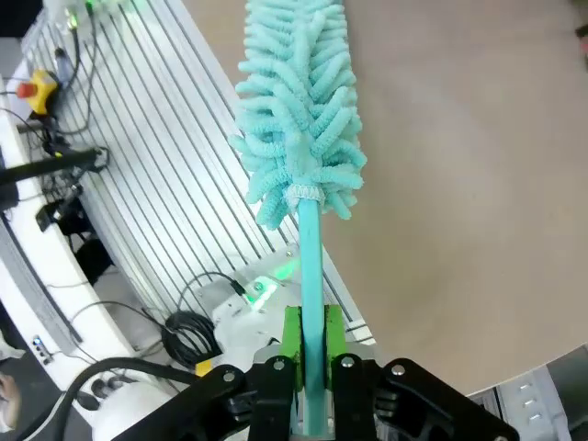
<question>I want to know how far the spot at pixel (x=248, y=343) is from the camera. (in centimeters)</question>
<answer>43</answer>
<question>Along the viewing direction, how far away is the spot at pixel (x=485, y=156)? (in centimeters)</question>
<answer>31</answer>
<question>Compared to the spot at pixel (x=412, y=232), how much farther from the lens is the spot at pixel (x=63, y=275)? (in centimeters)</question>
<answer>25</answer>
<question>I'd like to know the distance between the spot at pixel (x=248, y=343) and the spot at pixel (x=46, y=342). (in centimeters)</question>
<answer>72</answer>
